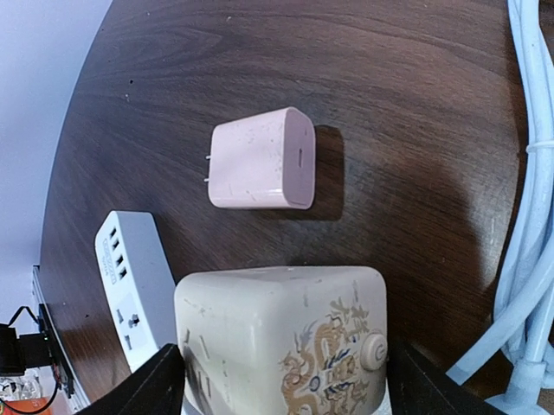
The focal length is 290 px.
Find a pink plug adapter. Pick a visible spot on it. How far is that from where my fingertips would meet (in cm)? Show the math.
Where the fingertips would meet: pixel (286, 362), depth: about 9.2 cm
Pink plug adapter: pixel (262, 157), depth: about 11.8 cm
Forward = object depth - fingertip depth = 11.8 - 9.2 = 2.6 cm
Right of the fingertips: about -0.9 cm
Down from the fingertips: about -7.4 cm
Distance = sqrt(forward^2 + right^2 + down^2) = sqrt(2.6^2 + (-0.9)^2 + (-7.4)^2) = 7.9 cm
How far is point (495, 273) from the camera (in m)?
0.089
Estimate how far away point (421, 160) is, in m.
0.109
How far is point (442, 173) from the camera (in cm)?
10.4
